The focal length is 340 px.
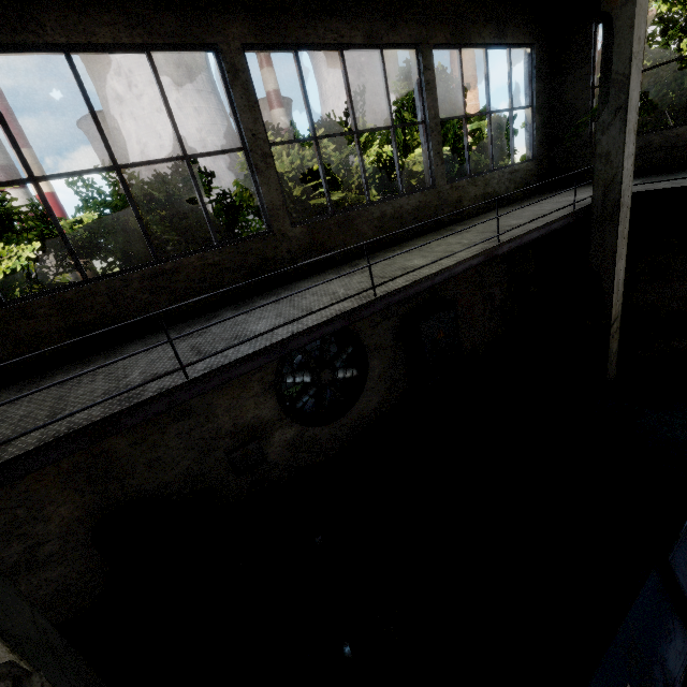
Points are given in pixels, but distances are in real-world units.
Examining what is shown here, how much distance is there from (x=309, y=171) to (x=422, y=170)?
4150 mm

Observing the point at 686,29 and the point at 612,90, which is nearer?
the point at 612,90

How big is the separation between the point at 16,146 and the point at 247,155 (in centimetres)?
280

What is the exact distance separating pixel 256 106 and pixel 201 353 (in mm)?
4083

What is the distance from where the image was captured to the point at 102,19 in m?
4.17

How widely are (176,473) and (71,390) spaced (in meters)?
2.73

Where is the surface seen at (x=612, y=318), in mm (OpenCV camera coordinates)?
(5633, -528, 7195)

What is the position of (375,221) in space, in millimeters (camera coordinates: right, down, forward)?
(645, -2481, 6996)

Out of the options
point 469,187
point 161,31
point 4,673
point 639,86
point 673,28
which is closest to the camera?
point 4,673

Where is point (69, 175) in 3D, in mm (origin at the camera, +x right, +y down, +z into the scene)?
(-3468, -2124, 4344)

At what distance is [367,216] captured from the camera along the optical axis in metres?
6.87

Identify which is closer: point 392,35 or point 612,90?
point 612,90

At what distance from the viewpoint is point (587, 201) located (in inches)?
276

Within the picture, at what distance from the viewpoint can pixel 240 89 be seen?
5.16m

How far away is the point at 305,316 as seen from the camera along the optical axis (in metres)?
3.75

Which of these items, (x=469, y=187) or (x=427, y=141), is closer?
(x=427, y=141)

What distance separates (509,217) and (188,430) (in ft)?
25.1

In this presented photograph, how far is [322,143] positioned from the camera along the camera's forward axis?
11.9 metres

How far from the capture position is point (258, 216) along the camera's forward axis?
15.9 meters

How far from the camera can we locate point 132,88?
189ft

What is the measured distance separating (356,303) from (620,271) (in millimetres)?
6180

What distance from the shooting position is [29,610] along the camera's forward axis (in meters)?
2.75

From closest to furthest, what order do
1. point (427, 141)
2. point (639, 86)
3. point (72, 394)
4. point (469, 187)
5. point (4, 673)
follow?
point (4, 673) → point (72, 394) → point (639, 86) → point (427, 141) → point (469, 187)
